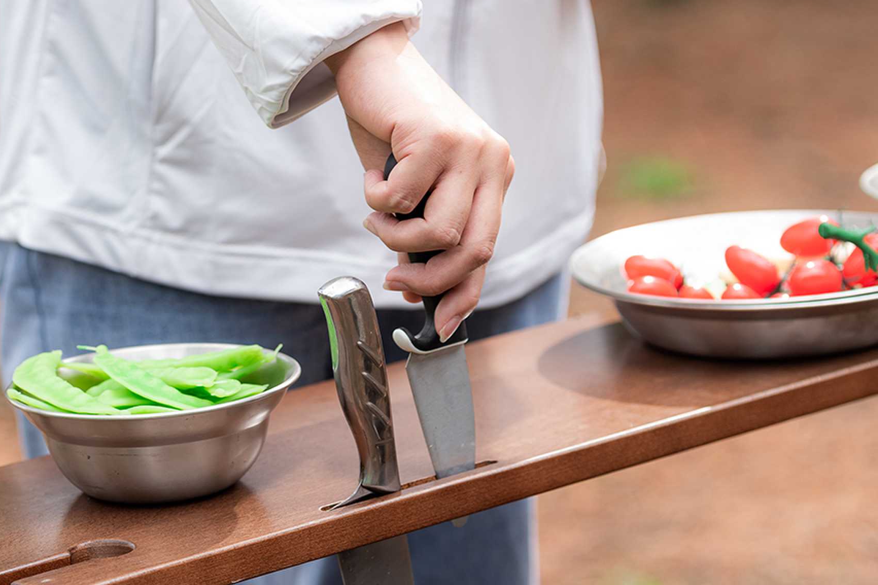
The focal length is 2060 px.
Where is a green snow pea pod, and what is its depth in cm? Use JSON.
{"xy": [144, 382], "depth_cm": 114.4}
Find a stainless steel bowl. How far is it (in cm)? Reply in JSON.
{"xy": [164, 437], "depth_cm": 112.5}
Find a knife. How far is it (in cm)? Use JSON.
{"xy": [383, 558], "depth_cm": 118.7}
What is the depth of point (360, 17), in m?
1.123
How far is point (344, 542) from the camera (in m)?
1.141
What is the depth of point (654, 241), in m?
1.480
